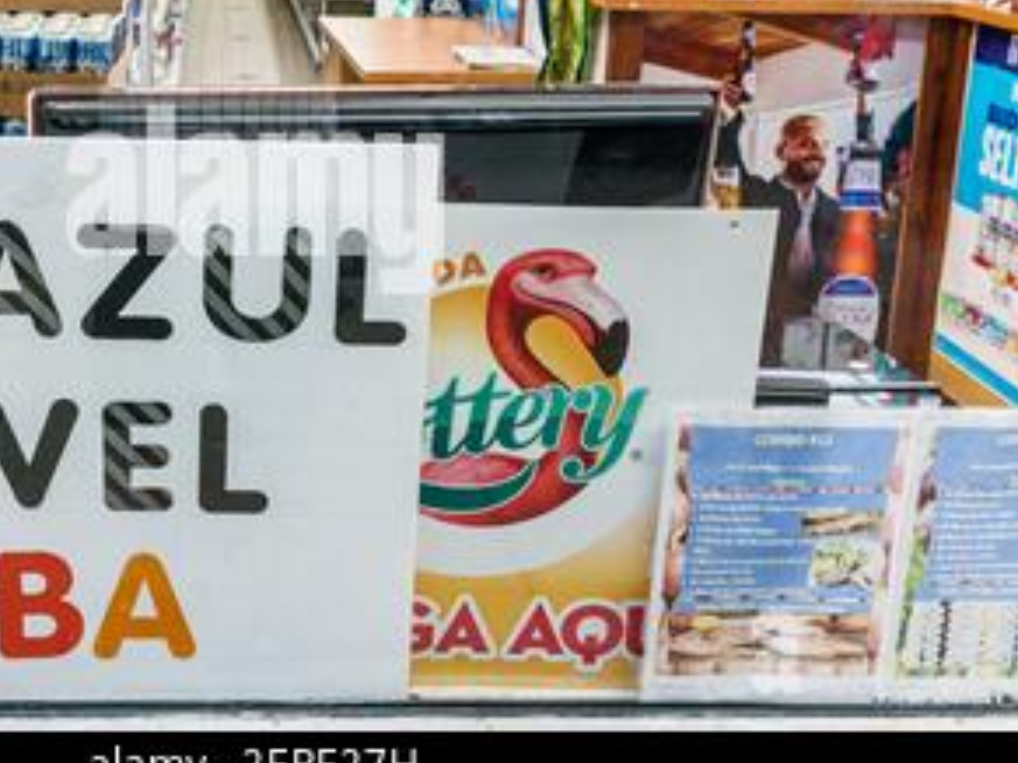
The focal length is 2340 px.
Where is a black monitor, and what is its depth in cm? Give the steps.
Position in the image: (460, 124)
Edge pixels: (33, 103), (711, 152)
Size in the image = √((711 - 33)² + (152 - 103)²) = 680 px
Physical size ≈ 78.9 cm
Distance from the camera = focal length × physical size / size in the image = 2340 × 78.9 / 680 = 271.5 cm
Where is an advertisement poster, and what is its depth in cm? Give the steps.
Position in the image: (564, 432)
Edge pixels: (484, 691), (634, 211)
Size in the image = √((634 - 484)² + (691 - 211)²) = 503 px
Physical size ≈ 53.2 cm
Distance from the camera = focal length × physical size / size in the image = 2340 × 53.2 / 503 = 247.5 cm
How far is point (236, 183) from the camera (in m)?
2.421
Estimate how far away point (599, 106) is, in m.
2.732
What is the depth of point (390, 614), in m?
2.474
